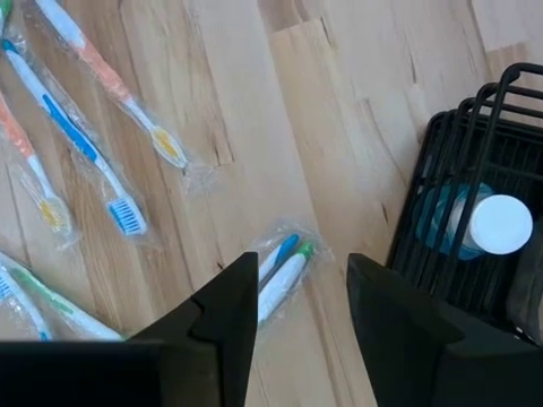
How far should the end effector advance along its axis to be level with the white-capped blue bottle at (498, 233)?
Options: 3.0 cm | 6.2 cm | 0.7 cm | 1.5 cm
3.0 cm

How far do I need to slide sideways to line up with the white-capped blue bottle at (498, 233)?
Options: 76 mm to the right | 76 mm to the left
76 mm to the right

